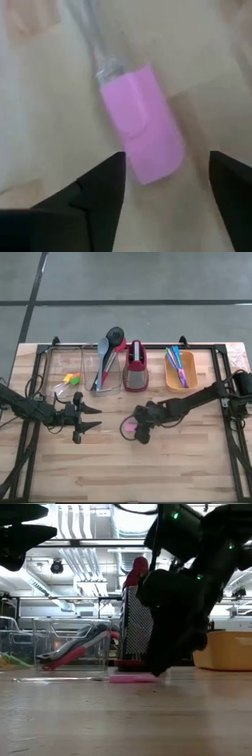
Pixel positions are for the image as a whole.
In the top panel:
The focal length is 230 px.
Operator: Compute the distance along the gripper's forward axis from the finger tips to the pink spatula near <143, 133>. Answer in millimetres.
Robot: 20mm
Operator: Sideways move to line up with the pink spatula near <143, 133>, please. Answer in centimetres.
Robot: Left: 1.5cm
